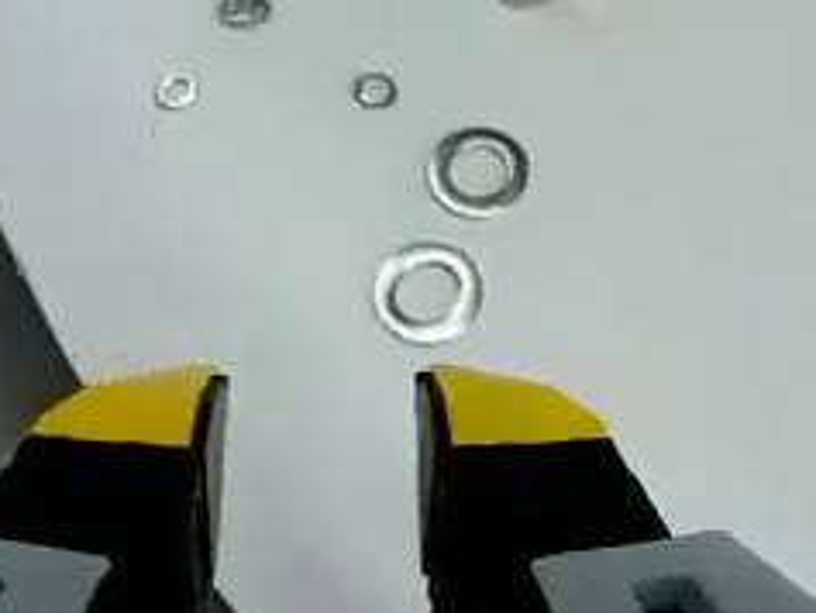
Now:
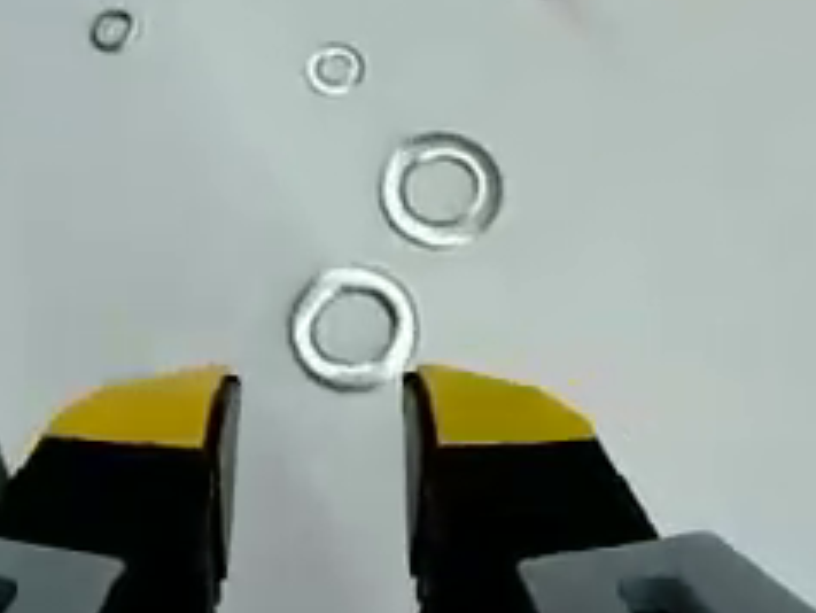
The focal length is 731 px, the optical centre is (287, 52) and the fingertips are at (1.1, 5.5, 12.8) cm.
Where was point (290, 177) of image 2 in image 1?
[351, 183]
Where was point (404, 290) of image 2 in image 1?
[463, 255]
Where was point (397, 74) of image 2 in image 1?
[424, 87]
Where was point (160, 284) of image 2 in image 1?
[255, 287]
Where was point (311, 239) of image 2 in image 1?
[377, 228]
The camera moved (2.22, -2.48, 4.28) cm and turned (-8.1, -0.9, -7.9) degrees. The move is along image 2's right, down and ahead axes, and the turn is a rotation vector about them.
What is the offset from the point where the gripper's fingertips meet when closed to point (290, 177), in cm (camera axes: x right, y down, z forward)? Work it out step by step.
Match in image 1: (351, 183)
Lens distortion: small
Without the rotation = (351, 183) rotated by (8.1, 0.9, 7.9) degrees = (350, 87)
Shift in y = 87 - 177 = -90 px
Pixels from centre = 87 - 52 = 35 px
Depth = (focal length * move down - pixels from centre * move ahead) / shift = (731 * (-2.48) - 35 * 4.28) / (-90) = (-1812.88 - 149.8) / (-90) = -1962.68 / (-90) = 21.8 cm
Right of the camera = (x - centre x) * depth / focal length = (290 - 287) * 21.8 / 731 = 0.1 cm
Down from the camera = (y - centre y) * depth / focal length = (177 - 52) * 21.8 / 731 = 3.7 cm
Offset = (right, down, depth) - fingertips = (0.1, 3.7, 21.8) - (1.1, 5.5, 12.8) = (-1.0, -1.8, 9.0) cm
Between the fingers? no
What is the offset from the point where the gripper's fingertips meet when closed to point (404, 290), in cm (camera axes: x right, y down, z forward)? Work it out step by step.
Match in image 1: (463, 255)
Lens distortion: small
Without the rotation = (463, 255) rotated by (8.1, 0.9, 7.9) degrees = (448, 170)
Shift in y = 170 - 290 = -120 px
Pixels from centre = 170 - 52 = 118 px
Depth = (focal length * move down - pixels from centre * move ahead) / shift = (731 * (-2.48) - 118 * 4.28) / (-120) = (-1812.88 - 505.04) / (-120) = -2317.92 / (-120) = 19.3 cm
Right of the camera: about 3.3 cm
Down from the camera: about 6.6 cm
Offset = (right, down, depth) - fingertips = (3.3, 6.6, 19.3) - (1.1, 5.5, 12.8) = (2.2, 1.1, 6.5) cm
Between the fingers? no
